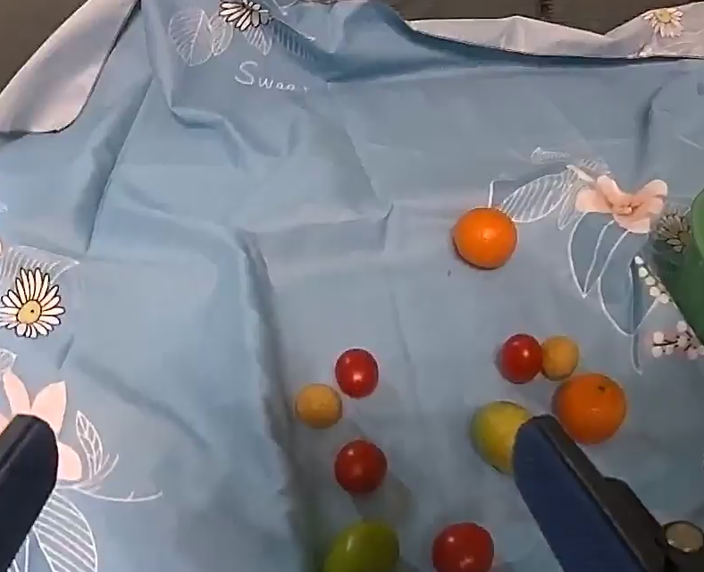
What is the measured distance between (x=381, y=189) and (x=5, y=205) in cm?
33.8

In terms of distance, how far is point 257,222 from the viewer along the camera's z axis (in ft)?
1.286

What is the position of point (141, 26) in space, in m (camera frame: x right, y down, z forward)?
(-0.225, -0.285, 0.520)

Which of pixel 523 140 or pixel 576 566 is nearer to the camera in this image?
pixel 576 566

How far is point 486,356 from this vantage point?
0.347 meters

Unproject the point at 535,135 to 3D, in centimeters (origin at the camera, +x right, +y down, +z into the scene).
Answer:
(19.0, -15.1, 52.5)

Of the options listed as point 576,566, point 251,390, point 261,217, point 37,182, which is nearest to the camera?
point 576,566

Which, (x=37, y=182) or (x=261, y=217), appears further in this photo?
(x=37, y=182)

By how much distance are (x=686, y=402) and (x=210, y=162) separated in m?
0.431

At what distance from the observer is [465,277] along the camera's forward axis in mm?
396

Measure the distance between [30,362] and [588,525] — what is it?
33.4cm

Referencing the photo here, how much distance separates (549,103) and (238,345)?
45.7cm

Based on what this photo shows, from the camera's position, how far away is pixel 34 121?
0.538 m

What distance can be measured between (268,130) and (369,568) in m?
0.401

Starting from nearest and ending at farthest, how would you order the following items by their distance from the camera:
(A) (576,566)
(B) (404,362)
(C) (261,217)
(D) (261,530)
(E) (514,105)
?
(A) (576,566) → (D) (261,530) → (B) (404,362) → (C) (261,217) → (E) (514,105)

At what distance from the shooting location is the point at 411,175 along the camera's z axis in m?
0.450

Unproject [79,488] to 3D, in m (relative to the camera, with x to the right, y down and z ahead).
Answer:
(-0.150, 0.116, 0.267)

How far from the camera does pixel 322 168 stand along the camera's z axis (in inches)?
16.82

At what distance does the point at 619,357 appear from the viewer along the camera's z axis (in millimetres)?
342

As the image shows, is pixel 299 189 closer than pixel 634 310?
No

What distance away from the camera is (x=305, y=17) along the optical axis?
535 millimetres

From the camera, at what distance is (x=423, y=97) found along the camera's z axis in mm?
581
